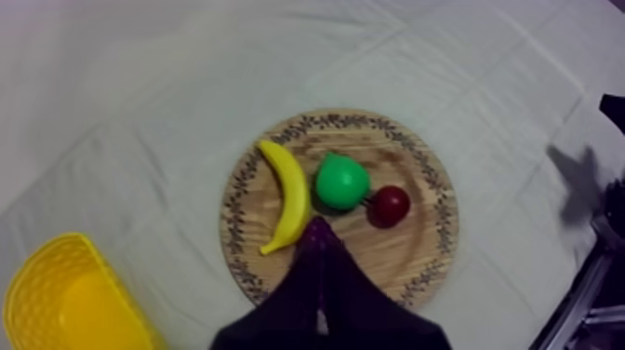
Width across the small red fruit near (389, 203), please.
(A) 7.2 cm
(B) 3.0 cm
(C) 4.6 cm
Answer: C
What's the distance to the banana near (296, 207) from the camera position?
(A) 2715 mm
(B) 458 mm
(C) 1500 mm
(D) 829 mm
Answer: B
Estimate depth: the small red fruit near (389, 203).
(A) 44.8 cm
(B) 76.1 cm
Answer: A
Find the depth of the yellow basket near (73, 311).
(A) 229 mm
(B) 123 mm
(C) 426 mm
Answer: C
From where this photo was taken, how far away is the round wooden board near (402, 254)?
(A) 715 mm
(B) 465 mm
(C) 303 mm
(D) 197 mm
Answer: B
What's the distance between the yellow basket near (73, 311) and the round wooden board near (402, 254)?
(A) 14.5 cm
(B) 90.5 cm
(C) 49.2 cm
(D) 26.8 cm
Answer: C
